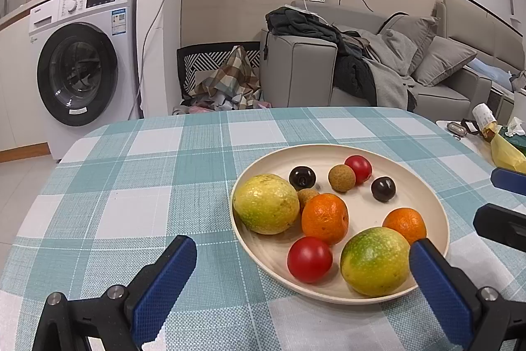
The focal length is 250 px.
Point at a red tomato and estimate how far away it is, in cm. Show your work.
Pixel: (309, 255)
Edge pixels: (289, 249), (329, 269)
Span in the image = √((329 - 289)² + (269 - 249)²) = 45 px
Actual span ≈ 3.0 cm
Distance from the camera = focal length · actual span / span in the image = 250 · 3.0 / 45 = 16.7 cm
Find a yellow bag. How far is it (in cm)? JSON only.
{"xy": [507, 157], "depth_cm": 49.9}
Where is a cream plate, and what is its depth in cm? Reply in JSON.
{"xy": [268, 251], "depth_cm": 19.0}
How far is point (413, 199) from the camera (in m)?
0.25
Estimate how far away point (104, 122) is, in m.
0.90
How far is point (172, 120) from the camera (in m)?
0.38
